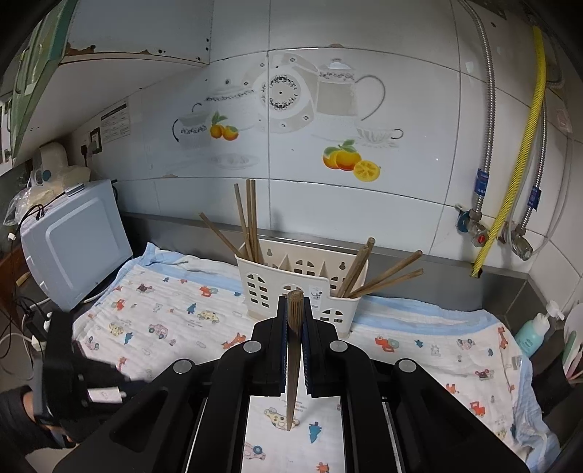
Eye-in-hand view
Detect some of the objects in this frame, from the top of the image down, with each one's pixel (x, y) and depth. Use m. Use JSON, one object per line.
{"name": "metal valve", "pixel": [468, 221], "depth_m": 0.309}
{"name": "white plastic basket", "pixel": [287, 267], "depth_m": 0.377}
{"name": "white cloth", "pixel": [162, 307], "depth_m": 0.412}

